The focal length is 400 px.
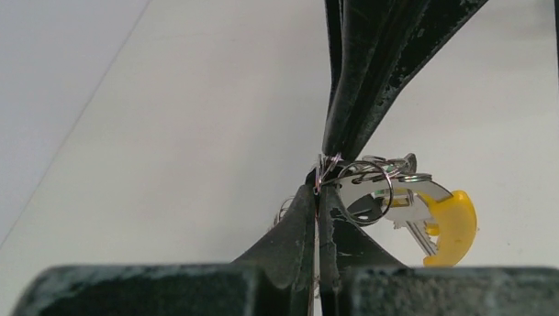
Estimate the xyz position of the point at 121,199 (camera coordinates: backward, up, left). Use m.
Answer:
(-0.552, -0.055, 0.208)

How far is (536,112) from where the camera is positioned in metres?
0.359

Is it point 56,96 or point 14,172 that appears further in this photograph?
point 56,96

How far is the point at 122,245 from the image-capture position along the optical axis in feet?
1.670

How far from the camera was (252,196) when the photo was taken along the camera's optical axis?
1.506 ft

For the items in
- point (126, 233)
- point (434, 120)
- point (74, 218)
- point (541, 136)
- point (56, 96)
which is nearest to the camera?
point (541, 136)

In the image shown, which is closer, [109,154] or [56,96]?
[109,154]

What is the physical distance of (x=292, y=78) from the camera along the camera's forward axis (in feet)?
1.737

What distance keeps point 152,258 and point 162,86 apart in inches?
11.25

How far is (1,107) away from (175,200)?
1.007 ft

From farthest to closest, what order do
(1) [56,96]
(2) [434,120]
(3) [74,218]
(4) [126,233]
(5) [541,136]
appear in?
1. (1) [56,96]
2. (3) [74,218]
3. (4) [126,233]
4. (2) [434,120]
5. (5) [541,136]

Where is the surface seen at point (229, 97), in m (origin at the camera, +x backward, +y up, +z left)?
(-0.563, 0.085, 0.068)

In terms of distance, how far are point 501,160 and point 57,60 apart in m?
0.660

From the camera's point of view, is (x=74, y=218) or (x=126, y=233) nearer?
(x=126, y=233)

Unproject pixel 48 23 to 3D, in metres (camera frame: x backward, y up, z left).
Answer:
(-0.650, 0.211, 0.358)

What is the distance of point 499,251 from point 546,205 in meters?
0.058

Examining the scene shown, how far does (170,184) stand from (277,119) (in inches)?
6.38

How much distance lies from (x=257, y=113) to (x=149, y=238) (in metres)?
0.203

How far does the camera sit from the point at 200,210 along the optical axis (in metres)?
0.484

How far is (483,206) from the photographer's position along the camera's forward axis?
340mm

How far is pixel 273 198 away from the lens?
446 millimetres

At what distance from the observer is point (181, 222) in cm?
48.7

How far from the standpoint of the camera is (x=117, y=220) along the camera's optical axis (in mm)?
535
